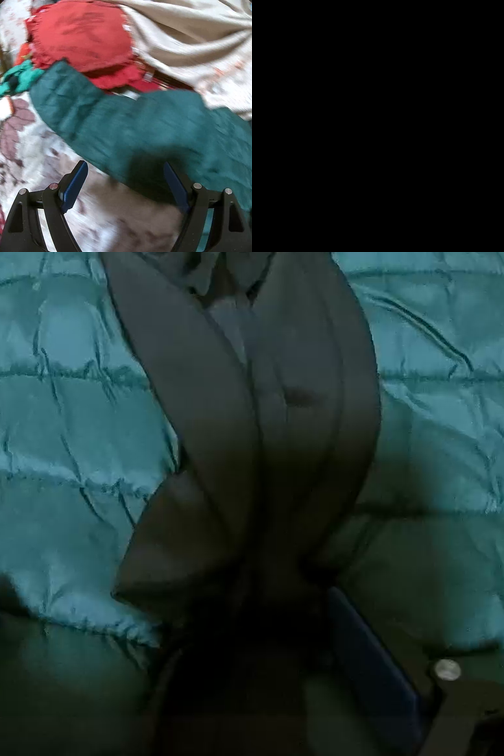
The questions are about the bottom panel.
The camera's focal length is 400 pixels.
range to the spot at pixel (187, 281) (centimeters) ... 14.6
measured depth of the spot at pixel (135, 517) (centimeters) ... 12.3
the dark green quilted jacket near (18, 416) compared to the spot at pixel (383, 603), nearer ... spot at pixel (383, 603)
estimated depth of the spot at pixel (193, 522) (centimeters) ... 11.8
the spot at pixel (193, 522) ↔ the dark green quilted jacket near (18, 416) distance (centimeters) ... 8.5
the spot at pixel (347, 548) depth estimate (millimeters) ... 117
